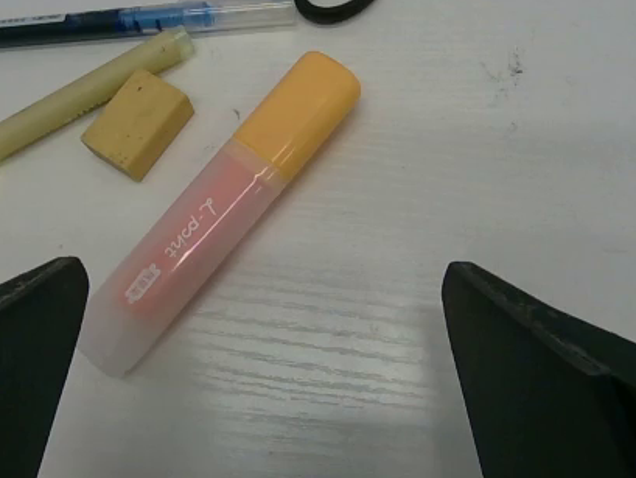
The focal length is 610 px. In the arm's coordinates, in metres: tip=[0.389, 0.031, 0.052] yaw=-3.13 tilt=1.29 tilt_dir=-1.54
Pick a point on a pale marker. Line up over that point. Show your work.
Pale marker: at (223, 218)
Spot straight below the gripper: (279, 309)
Offset right in the picture ~ -0.015 m
Offset up in the picture ~ 0.024 m
Picture right, in the arm's axes = (cos(yaw), sin(yaw)) = (cos(-3.13), sin(-3.13)) = (-1.000, -0.012)
Picture up, in the arm's axes = (-sin(yaw), cos(yaw)) = (0.012, -1.000)
Move = offset right * picture right + offset up * picture up = -0.015 * (-1.000, -0.012) + 0.024 * (0.012, -1.000) = (0.015, -0.024) m
Target = tip + move = (0.389, 0.031) + (0.015, -0.024) = (0.404, 0.007) m
Length of the move = sqrt(0.015**2 + (-0.024)**2) = 0.028 m
Lined up already (within 0.02 m)? 0.028 >= 0.02, so no
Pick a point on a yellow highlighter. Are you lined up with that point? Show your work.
Yellow highlighter: at (28, 125)
Spot straight below the gripper: (279, 309)
Offset right in the picture ~ -0.085 m
Offset up in the picture ~ 0.063 m
Picture right, in the arm's axes = (cos(yaw), sin(yaw)) = (cos(-3.13), sin(-3.13)) = (-1.000, -0.012)
Picture up, in the arm's axes = (-sin(yaw), cos(yaw)) = (0.012, -1.000)
Move = offset right * picture right + offset up * picture up = -0.085 * (-1.000, -0.012) + 0.063 * (0.012, -1.000) = (0.086, -0.062) m
Target = tip + move = (0.389, 0.031) + (0.086, -0.062) = (0.475, -0.031) m
Length of the move = sqrt(0.086**2 + (-0.062)**2) = 0.106 m
Lined up (within 0.02 m)? 0.106 >= 0.02, so no
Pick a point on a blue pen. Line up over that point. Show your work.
Blue pen: at (104, 21)
Spot straight below the gripper: (279, 309)
Offset right in the picture ~ -0.063 m
Offset up in the picture ~ 0.105 m
Picture right, in the arm's axes = (cos(yaw), sin(yaw)) = (cos(-3.13), sin(-3.13)) = (-1.000, -0.012)
Picture up, in the arm's axes = (-sin(yaw), cos(yaw)) = (0.012, -1.000)
Move = offset right * picture right + offset up * picture up = -0.063 * (-1.000, -0.012) + 0.105 * (0.012, -1.000) = (0.064, -0.104) m
Target = tip + move = (0.389, 0.031) + (0.064, -0.104) = (0.453, -0.073) m
Length of the move = sqrt(0.064**2 + (-0.104)**2) = 0.122 m
Lined up already (within 0.02 m)? 0.122 >= 0.02, so no
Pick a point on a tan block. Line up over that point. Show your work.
Tan block: at (137, 125)
Spot straight below the gripper: (279, 309)
Offset right in the picture ~ -0.045 m
Offset up in the picture ~ 0.059 m
Picture right, in the arm's axes = (cos(yaw), sin(yaw)) = (cos(-3.13), sin(-3.13)) = (-1.000, -0.012)
Picture up, in the arm's axes = (-sin(yaw), cos(yaw)) = (0.012, -1.000)
Move = offset right * picture right + offset up * picture up = -0.045 * (-1.000, -0.012) + 0.059 * (0.012, -1.000) = (0.046, -0.058) m
Target = tip + move = (0.389, 0.031) + (0.046, -0.058) = (0.435, -0.027) m
Length of the move = sqrt(0.046**2 + (-0.058)**2) = 0.074 m
Lined up already (within 0.02 m)? 0.074 >= 0.02, so no
